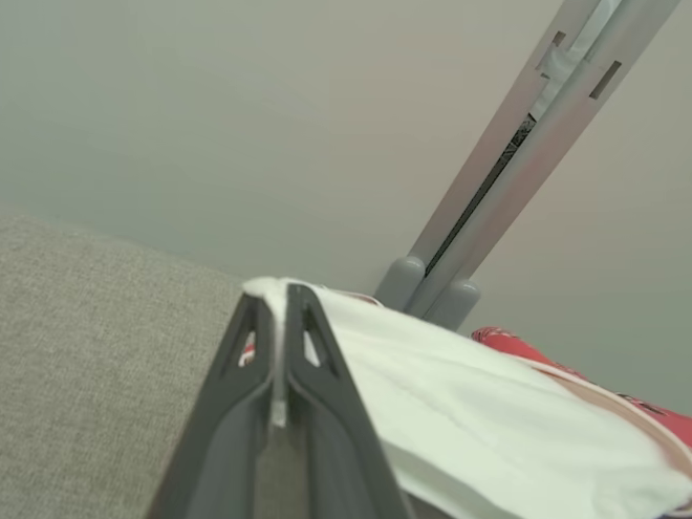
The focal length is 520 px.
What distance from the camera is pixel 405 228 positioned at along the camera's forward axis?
58.5 centimetres

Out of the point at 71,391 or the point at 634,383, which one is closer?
the point at 71,391

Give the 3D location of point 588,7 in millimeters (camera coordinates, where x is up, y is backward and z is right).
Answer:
(211, -466, 201)

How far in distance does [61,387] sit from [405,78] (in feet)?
1.359

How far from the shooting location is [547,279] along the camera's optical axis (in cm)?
61.6

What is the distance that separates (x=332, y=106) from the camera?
0.504m

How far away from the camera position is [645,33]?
18.69 inches

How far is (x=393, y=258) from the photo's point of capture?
1.994ft

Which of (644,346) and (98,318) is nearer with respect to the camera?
(98,318)

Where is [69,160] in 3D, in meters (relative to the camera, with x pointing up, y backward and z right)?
(0.110, -0.525, -0.301)

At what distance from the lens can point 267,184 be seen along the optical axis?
550mm

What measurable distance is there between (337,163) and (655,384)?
50.4 centimetres

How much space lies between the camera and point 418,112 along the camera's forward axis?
512mm

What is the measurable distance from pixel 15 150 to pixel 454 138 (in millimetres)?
465

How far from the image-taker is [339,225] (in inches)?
22.87

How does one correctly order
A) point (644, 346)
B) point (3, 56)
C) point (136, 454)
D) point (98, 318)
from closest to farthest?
point (136, 454), point (98, 318), point (3, 56), point (644, 346)

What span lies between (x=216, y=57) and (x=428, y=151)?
0.741 ft

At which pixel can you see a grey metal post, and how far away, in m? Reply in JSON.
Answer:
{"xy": [536, 111], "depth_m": 0.515}

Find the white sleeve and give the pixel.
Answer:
(483, 428)
